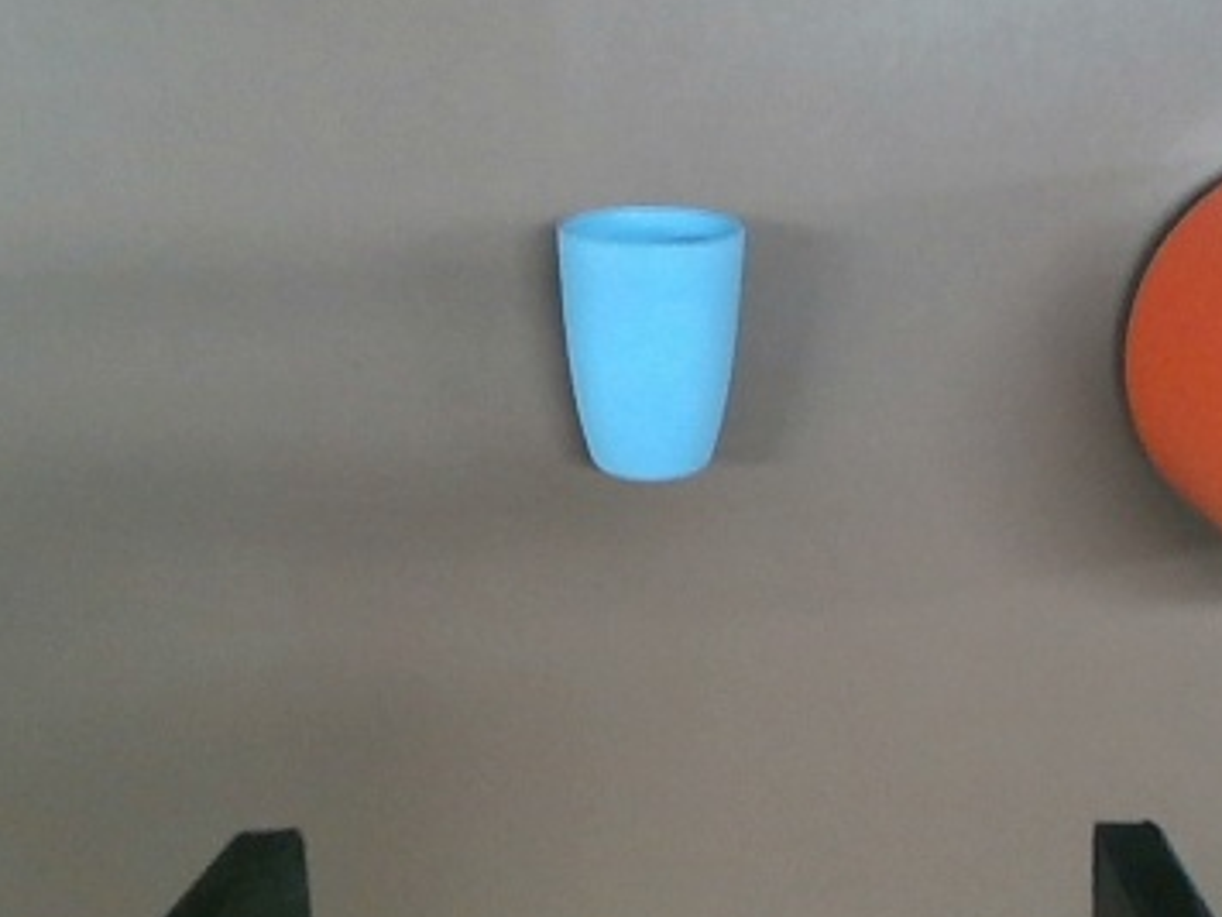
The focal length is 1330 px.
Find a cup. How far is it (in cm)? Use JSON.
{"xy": [650, 341], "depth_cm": 54.1}
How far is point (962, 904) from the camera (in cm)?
67.8
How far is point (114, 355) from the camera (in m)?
0.60
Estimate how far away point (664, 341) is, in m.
0.54
